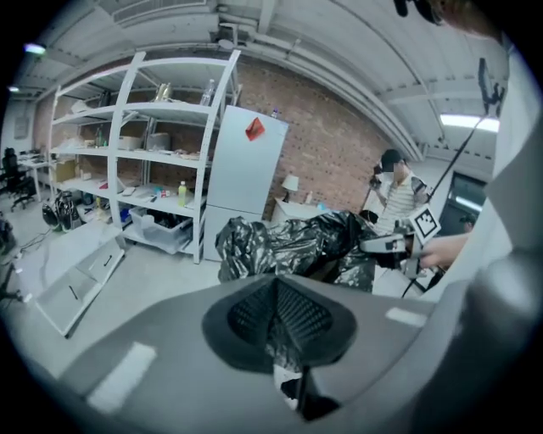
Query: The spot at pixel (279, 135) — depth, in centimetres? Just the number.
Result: 98.5
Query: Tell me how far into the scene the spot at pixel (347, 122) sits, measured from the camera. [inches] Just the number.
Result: 66.2
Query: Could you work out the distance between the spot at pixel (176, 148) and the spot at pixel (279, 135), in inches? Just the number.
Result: 52.3
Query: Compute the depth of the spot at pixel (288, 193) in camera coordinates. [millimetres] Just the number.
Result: 1765
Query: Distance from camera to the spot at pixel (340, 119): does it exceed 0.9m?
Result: yes
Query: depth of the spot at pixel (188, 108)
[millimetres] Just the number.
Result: 699
